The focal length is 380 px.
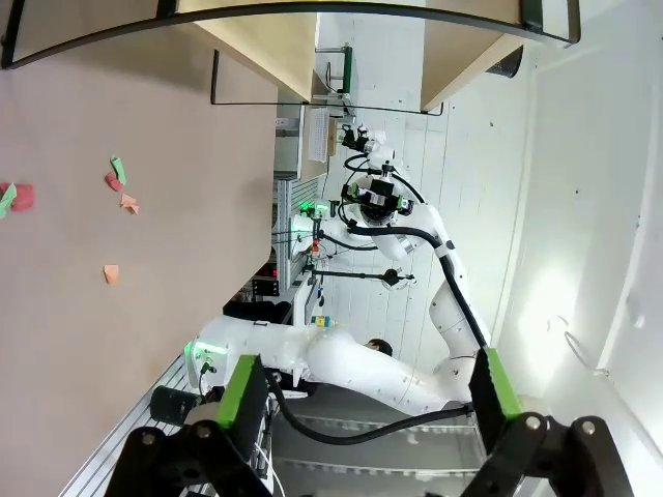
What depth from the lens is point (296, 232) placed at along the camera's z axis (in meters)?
1.946

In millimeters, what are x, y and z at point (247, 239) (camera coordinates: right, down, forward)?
(-187, -32, 815)

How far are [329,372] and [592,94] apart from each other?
2637 mm

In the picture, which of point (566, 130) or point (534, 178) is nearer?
point (566, 130)

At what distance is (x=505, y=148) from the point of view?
329.6cm

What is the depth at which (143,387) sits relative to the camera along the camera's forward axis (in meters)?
0.419

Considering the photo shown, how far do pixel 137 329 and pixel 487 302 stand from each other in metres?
3.929

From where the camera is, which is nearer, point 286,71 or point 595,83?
point 286,71

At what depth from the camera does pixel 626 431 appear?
4.720ft

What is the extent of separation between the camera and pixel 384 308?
4.065 m

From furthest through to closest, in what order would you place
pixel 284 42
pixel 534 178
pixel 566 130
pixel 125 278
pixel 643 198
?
pixel 534 178, pixel 566 130, pixel 643 198, pixel 125 278, pixel 284 42

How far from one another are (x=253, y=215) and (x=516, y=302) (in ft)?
11.135

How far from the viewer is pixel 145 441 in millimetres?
86

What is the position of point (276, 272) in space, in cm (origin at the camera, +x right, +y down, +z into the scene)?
(-30.3, 10.2, 203.4)

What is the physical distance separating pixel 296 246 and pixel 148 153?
160.9 cm

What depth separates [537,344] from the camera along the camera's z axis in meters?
2.851

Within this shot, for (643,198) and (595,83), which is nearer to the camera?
(643,198)

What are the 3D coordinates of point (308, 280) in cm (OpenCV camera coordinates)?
(-14.8, 16.5, 237.1)

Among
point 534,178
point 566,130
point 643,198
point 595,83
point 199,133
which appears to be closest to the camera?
point 199,133

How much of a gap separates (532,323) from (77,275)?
11.315 ft

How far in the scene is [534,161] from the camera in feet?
10.399

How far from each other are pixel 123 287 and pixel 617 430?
2.393 m

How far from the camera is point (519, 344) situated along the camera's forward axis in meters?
3.231
